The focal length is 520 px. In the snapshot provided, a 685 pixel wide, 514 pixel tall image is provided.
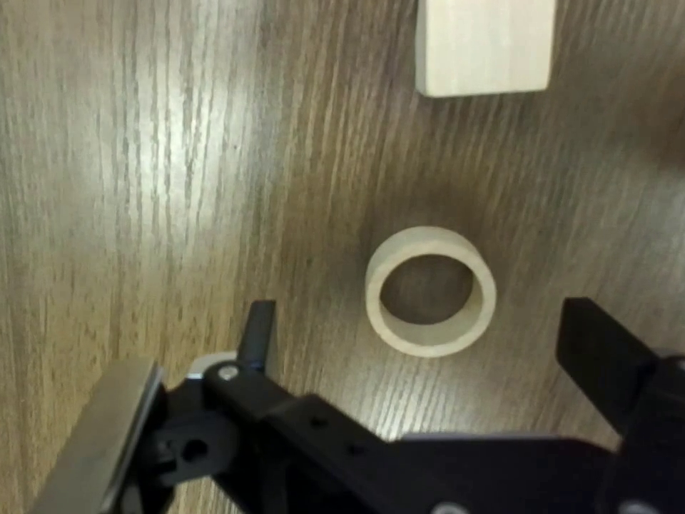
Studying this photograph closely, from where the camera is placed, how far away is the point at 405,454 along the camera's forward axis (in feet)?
0.291

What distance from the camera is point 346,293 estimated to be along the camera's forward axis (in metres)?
0.180

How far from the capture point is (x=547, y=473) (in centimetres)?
8.4

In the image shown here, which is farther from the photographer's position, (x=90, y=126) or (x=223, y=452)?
(x=90, y=126)

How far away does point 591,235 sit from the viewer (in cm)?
16.9

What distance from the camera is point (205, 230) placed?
0.174m

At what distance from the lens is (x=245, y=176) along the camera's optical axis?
167 millimetres

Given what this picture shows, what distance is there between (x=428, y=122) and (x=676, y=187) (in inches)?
3.10

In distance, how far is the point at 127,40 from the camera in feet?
0.504

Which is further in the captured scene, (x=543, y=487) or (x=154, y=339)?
(x=154, y=339)

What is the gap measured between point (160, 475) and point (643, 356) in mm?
107

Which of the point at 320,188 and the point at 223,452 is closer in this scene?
the point at 223,452

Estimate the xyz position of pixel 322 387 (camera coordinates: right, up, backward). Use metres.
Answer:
(-0.008, -0.049, -0.194)

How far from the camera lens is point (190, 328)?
188 millimetres

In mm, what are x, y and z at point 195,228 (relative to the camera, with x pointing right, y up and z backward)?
(-49, 9, -174)

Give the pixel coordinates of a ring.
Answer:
(431, 342)

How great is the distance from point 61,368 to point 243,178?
0.105 m

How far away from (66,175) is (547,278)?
6.36 inches
